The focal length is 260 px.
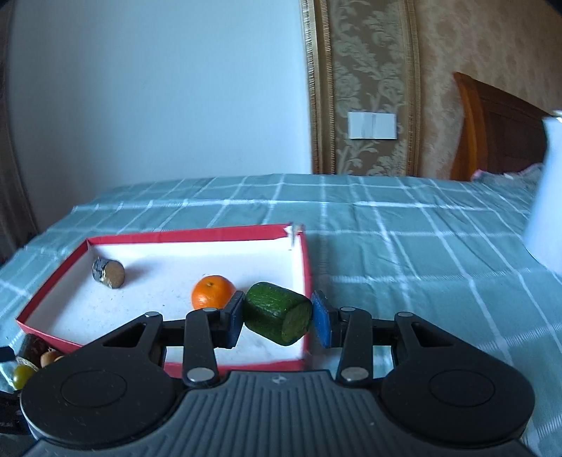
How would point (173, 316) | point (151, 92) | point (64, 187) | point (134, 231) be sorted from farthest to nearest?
1. point (64, 187)
2. point (151, 92)
3. point (134, 231)
4. point (173, 316)

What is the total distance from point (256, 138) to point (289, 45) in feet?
1.09

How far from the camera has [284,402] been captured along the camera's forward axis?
4.7 cm

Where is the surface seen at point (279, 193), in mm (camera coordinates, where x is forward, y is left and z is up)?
(505, -1, 80)

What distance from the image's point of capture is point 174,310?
0.785 ft

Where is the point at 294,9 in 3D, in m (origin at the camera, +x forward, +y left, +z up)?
(0.610, -0.051, 0.720)

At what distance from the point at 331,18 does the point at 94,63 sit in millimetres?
808

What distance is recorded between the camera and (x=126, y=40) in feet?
1.94

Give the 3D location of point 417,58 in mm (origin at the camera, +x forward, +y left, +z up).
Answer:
(655, -472, 598)

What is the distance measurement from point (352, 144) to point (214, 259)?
0.65 m

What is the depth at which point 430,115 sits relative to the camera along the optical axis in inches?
31.64

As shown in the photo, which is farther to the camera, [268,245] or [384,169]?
[384,169]

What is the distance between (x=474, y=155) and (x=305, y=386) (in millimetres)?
1059

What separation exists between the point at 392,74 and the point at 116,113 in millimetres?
929

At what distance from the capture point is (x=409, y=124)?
0.76m

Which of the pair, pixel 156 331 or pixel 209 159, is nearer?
pixel 156 331

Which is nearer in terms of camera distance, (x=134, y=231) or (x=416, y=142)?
(x=134, y=231)

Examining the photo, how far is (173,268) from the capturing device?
0.976ft

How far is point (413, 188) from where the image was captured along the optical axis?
49.6cm

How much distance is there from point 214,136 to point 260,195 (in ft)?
1.38

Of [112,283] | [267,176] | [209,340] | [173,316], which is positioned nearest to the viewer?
[209,340]

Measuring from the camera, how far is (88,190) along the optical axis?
0.80 meters

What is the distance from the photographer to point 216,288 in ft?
0.72
